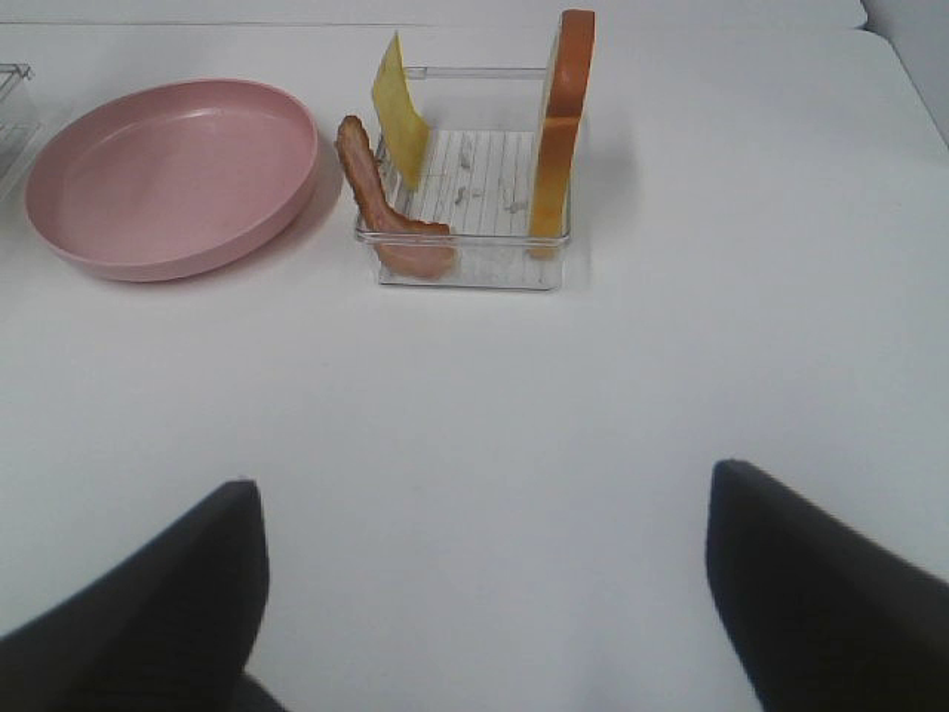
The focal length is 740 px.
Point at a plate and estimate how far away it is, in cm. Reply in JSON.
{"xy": [172, 178], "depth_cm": 55.5}
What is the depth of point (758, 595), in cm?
10.3
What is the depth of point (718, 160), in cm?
55.6
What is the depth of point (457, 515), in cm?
37.7
